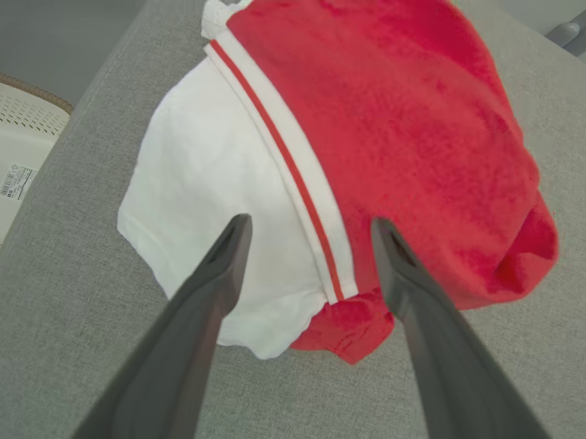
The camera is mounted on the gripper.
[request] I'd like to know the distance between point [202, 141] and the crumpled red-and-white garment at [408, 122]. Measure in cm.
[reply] 8.2 cm.
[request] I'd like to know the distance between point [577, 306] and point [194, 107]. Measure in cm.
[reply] 28.8 cm.
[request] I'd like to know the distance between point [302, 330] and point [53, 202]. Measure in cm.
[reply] 16.2 cm.
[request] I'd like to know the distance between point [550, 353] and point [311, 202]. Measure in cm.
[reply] 22.2 cm.
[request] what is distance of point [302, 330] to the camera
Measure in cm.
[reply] 14.2 cm.
